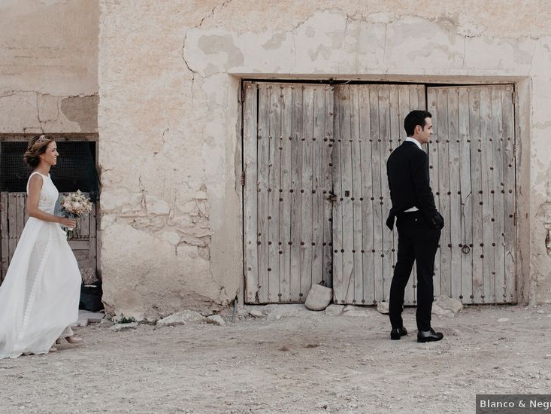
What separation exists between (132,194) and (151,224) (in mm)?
318

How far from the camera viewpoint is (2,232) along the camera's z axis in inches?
304

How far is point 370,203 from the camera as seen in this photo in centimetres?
641

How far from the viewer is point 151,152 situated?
6.16 metres

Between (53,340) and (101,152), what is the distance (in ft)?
6.08

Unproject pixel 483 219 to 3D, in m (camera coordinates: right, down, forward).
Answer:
(1.95, 0.12, 6.37)

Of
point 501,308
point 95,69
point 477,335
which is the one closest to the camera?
point 477,335

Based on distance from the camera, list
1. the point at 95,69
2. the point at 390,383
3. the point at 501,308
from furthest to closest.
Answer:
the point at 95,69
the point at 501,308
the point at 390,383

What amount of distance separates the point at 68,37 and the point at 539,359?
583 cm

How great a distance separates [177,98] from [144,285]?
1.70 metres

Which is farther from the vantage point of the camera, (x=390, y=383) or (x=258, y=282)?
(x=258, y=282)

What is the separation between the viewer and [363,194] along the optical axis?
6413mm

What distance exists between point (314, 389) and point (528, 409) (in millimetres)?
1164

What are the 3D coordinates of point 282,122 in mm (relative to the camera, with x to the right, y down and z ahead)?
(64, -795, 6425)

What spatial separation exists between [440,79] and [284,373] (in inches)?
129

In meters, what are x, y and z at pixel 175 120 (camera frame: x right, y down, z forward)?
(-0.90, -0.78, 6.15)

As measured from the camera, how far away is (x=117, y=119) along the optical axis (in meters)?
6.14

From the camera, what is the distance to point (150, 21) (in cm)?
612

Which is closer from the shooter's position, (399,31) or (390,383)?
(390,383)

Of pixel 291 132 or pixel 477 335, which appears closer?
pixel 477 335

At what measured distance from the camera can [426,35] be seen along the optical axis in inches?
240

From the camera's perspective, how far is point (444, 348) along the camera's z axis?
15.9 feet

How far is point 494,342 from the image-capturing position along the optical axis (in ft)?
16.3
